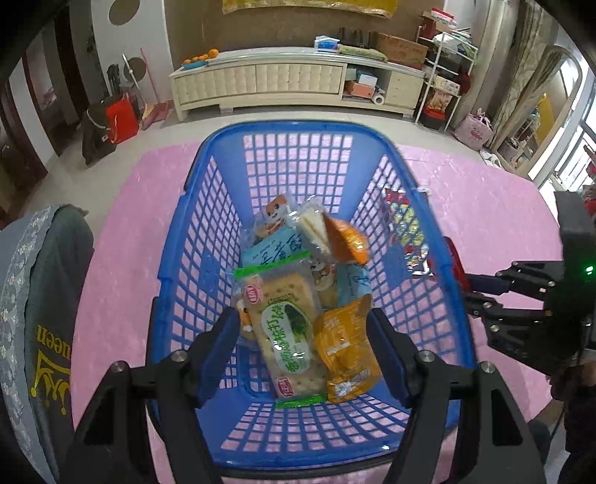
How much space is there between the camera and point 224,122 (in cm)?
116.2

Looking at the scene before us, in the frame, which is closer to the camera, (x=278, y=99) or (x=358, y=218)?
(x=358, y=218)

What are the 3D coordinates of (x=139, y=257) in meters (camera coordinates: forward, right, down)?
(0.242, -0.211, 0.009)

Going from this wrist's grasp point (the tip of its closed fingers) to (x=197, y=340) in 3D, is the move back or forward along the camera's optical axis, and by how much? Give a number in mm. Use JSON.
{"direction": "back", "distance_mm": 48}

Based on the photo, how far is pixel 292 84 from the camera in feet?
3.655

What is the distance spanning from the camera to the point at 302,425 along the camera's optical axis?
11.8 centimetres

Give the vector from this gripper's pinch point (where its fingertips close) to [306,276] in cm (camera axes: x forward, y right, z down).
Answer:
(5.3, 0.4, -1.3)

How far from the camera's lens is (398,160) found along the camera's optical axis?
18.0 cm

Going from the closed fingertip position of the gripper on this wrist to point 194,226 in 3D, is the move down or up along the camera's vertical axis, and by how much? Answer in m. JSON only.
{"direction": "up", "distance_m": 0.051}

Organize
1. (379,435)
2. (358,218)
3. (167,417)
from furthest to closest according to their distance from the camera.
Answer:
(358,218) > (379,435) > (167,417)

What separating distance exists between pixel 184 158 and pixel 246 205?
20.9 cm

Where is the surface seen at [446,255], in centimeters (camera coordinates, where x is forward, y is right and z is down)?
(13.1, 9.7, 0.4)

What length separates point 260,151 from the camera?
20.4 centimetres

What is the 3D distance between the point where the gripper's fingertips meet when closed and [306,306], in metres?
0.045

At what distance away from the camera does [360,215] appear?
24.7 centimetres

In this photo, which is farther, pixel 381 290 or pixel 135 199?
pixel 135 199

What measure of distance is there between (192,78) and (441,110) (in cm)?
168.1

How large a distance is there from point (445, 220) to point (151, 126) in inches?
70.21

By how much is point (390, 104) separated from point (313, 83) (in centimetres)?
56.0

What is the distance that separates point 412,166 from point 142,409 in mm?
457

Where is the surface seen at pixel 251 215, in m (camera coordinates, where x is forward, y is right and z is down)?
(0.258, -0.058, -0.041)

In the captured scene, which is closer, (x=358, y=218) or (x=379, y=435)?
(x=379, y=435)

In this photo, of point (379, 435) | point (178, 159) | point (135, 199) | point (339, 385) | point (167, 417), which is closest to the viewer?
point (167, 417)

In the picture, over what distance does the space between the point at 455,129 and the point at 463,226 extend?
1636mm

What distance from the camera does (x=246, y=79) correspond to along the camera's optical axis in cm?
104.5

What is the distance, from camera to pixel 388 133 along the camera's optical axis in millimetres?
1195

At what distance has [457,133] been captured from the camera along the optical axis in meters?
1.274
